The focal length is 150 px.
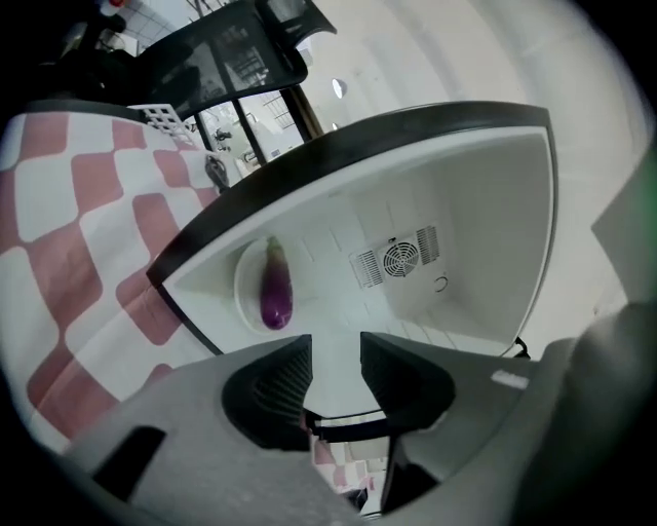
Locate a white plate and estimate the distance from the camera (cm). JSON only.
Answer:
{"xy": [244, 270], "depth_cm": 22.0}

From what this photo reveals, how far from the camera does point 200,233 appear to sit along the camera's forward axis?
0.312 ft

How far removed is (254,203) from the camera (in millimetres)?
89

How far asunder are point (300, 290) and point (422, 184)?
1.184 ft

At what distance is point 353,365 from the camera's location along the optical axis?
1.136ft

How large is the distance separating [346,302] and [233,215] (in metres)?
0.35

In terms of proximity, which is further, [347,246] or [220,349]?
[347,246]

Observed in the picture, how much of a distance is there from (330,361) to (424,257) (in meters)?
0.35

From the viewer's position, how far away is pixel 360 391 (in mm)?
284

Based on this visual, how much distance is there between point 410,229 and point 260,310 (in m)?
0.33

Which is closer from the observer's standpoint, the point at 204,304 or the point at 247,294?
the point at 204,304

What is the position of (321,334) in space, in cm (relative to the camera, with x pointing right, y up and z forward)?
(-2.2, -19.0, 37.9)

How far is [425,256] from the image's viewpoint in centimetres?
34.0

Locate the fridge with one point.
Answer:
[493, 205]

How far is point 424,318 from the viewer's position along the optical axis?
14.55 inches

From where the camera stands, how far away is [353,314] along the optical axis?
0.41 metres

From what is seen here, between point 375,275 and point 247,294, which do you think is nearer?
point 247,294

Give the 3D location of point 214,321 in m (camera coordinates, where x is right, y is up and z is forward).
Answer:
(-0.134, -0.069, 0.148)

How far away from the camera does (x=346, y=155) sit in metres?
0.08
